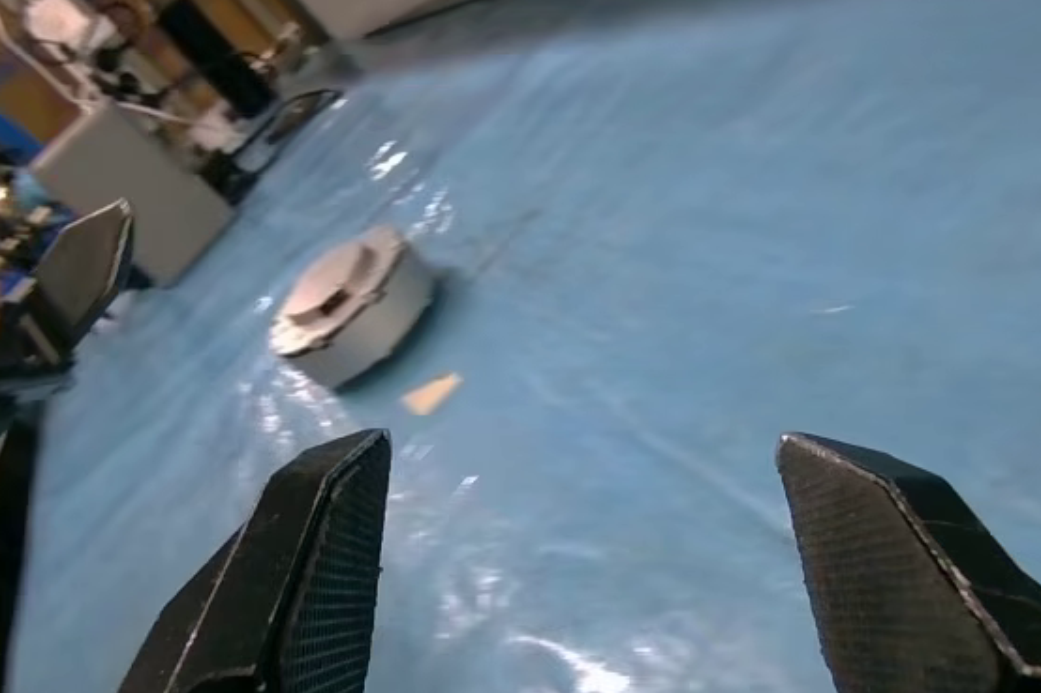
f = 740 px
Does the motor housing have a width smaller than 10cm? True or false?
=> true
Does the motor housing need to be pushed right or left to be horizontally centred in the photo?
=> right
